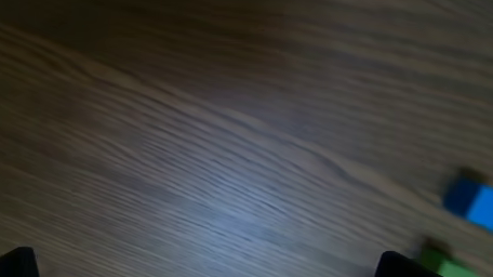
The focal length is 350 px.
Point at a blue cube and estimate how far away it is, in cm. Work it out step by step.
Location: (477, 201)
Edges: (470, 221), (488, 186)
Apparent size = √((488 - 470)² + (221 - 186)²) = 39 px
True size ≈ 2.7 cm
Depth = focal length · true size / apparent size = 350 · 2.7 / 39 = 24.2 cm
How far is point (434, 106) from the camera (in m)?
0.26
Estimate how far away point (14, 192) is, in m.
0.27
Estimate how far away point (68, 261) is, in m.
0.27
